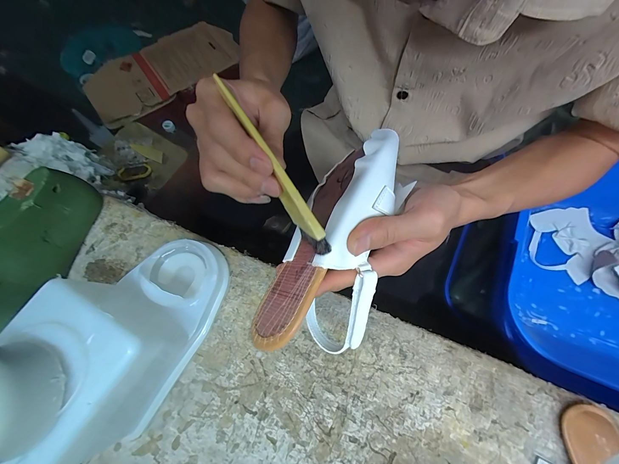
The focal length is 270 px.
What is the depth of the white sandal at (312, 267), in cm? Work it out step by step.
Edge pixels: (380, 129), (323, 350)
True size ≈ 18.6 cm
Size in the image = sqrt((380 - 323)^2 + (350 - 129)^2) = 228 px
Depth = focal length * true size / size in the image = 270 * 18.6 / 228 = 22.0 cm
